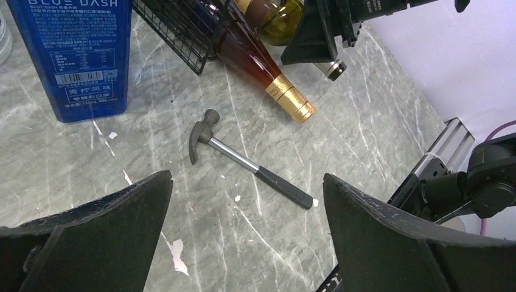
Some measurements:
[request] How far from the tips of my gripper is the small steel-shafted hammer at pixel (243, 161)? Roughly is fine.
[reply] About 6 in from the small steel-shafted hammer at pixel (243, 161).
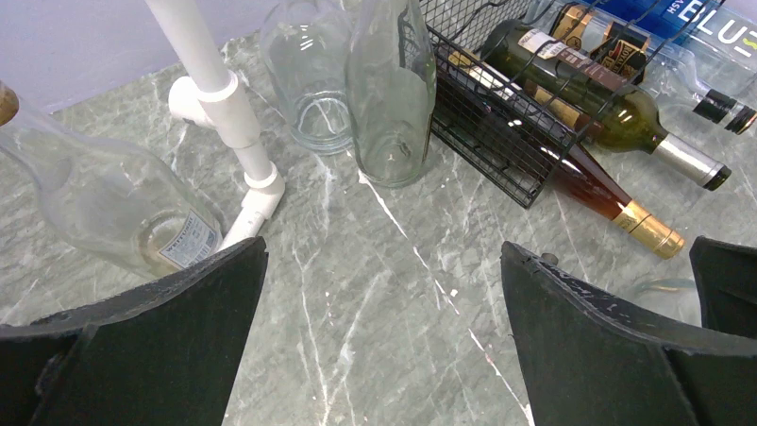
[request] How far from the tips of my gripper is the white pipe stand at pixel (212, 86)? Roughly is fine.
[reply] About 9 in from the white pipe stand at pixel (212, 86).
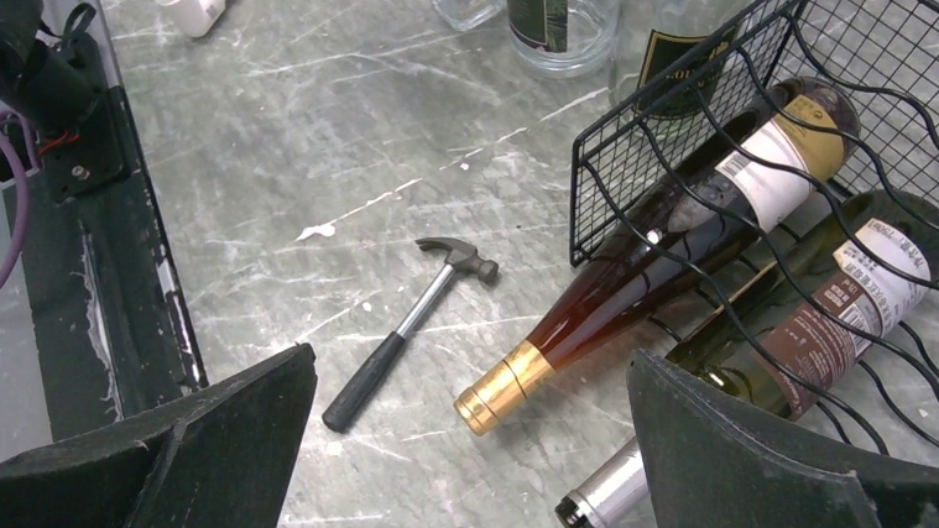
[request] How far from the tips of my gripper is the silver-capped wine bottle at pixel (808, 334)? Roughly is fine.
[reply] About 9 in from the silver-capped wine bottle at pixel (808, 334).
